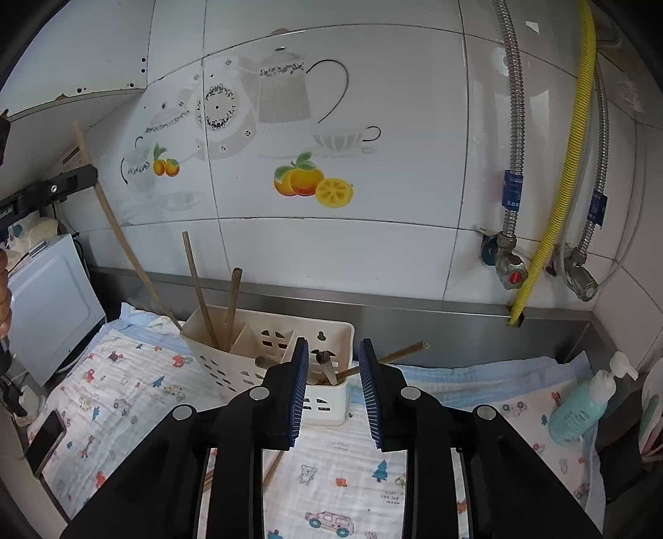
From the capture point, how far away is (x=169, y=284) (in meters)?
0.410

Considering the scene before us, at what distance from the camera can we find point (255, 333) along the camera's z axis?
0.992 feet

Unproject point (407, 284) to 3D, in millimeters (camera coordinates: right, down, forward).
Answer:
(105, 3, 339)

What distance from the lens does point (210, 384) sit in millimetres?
352

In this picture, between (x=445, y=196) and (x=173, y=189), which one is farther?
(x=173, y=189)

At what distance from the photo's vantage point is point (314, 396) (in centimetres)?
25.4

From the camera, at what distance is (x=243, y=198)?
320mm

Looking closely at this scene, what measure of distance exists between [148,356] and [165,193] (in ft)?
1.007

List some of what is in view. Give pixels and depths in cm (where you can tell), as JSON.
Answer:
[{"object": "holder", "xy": [269, 344], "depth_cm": 30.6}, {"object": "loose chopstick", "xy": [274, 467], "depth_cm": 24.6}, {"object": "teal soap bottle", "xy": [582, 409]}, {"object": "patterned cloth", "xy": [344, 473], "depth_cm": 24.2}, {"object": "phone", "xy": [46, 442]}, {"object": "held chopstick", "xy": [112, 220]}]

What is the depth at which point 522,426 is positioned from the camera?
0.813 ft

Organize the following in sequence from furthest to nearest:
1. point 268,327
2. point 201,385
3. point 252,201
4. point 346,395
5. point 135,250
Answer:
1. point 135,250
2. point 201,385
3. point 252,201
4. point 268,327
5. point 346,395

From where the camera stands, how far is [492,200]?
0.823 ft

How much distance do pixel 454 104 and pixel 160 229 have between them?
0.488 meters

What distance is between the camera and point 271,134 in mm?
266

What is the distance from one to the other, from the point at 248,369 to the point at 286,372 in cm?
17.1

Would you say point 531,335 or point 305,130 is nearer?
point 305,130

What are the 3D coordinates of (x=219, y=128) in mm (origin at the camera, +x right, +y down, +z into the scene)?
(-146, -203, 269)

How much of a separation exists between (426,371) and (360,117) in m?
0.367
